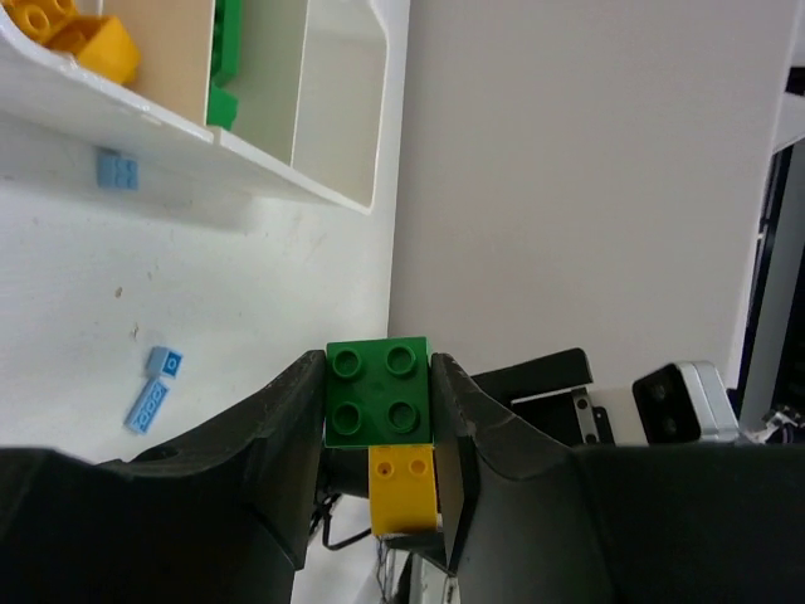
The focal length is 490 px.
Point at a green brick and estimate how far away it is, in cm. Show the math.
Location: (379, 403)
Opposite edges: (377, 340), (378, 445)
Size in pixels = sqrt((378 - 377)^2 + (445 - 340)^2) = 105 px
Physical size ≈ 3.2 cm
Depth = focal length * physical size / size in pixels = 490 * 3.2 / 105 = 14.9 cm
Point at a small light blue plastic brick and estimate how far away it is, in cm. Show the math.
Location: (155, 390)
Opposite edges: (134, 431), (160, 382)
Size in pixels = sqrt((160 - 134)^2 + (431 - 382)^2) = 55 px
Physical size ≈ 3.1 cm
Depth = focal length * physical size / size in pixels = 490 * 3.1 / 55 = 27.6 cm
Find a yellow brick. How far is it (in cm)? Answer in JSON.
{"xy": [400, 468], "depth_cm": 23.5}
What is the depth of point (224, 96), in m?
0.242
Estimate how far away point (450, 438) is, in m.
0.096
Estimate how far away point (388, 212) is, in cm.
75.3
